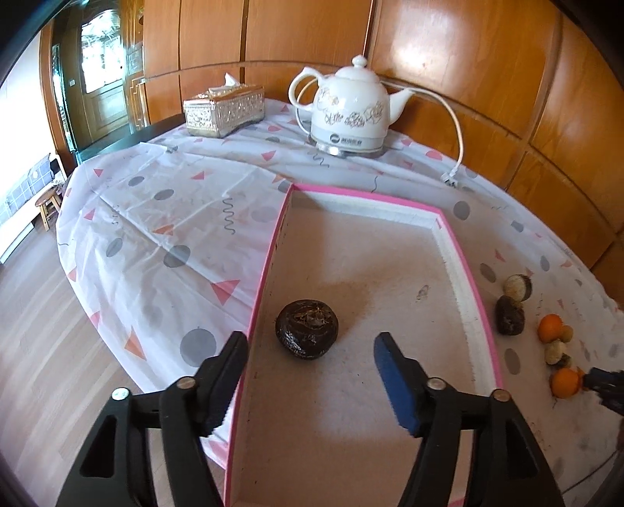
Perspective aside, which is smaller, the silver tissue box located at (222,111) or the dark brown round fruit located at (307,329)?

the dark brown round fruit

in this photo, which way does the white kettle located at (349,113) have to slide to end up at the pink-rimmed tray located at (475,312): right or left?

right

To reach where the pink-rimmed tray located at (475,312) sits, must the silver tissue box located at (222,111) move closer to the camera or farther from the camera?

closer

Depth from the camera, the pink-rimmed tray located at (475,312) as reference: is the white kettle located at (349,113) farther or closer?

farther

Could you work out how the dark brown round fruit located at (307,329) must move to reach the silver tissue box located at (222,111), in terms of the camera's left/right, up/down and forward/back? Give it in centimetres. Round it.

18 cm left, 37 cm up and 24 cm forward

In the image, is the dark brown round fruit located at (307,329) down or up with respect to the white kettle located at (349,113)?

down

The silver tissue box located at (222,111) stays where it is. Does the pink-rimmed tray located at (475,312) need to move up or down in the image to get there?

up

